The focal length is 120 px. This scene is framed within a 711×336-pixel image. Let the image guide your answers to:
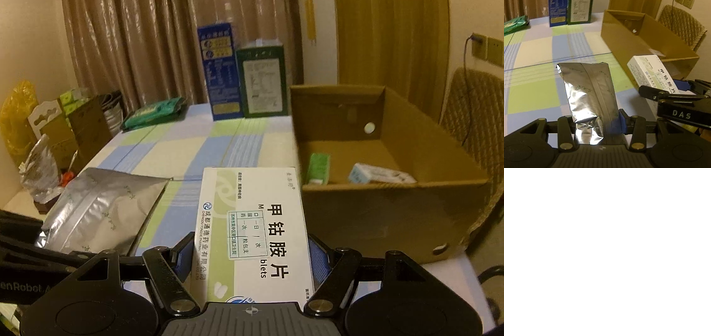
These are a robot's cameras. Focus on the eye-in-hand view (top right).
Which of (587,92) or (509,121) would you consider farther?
(509,121)

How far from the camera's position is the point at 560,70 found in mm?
121

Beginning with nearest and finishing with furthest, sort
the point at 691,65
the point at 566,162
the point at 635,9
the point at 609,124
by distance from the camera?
the point at 566,162 < the point at 609,124 < the point at 691,65 < the point at 635,9

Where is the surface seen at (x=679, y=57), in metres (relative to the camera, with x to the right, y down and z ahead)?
(0.263, -0.096, 0.384)

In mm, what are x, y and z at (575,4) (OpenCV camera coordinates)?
(-144, -372, 465)

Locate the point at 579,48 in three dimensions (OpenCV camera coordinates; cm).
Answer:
(-10.3, -12.9, 42.5)

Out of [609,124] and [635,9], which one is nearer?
[609,124]

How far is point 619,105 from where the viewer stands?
0.300 metres

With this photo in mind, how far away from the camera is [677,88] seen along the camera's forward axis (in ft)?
0.630

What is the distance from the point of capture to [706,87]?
151 mm

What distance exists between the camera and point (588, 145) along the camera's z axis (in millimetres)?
62

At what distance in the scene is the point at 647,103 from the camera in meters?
0.317

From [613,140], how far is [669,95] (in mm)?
84

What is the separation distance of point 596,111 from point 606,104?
0.016 m

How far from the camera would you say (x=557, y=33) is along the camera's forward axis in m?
0.476

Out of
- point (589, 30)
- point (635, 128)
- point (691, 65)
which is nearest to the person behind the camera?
point (635, 128)

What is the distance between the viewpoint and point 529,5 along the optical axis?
0.939m

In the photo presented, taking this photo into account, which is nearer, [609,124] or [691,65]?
[609,124]

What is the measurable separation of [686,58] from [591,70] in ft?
0.897

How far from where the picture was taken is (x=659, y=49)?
469 millimetres

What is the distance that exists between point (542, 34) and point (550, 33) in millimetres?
38

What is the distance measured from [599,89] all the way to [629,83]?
0.244 metres

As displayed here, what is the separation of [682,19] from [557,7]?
81.5 cm
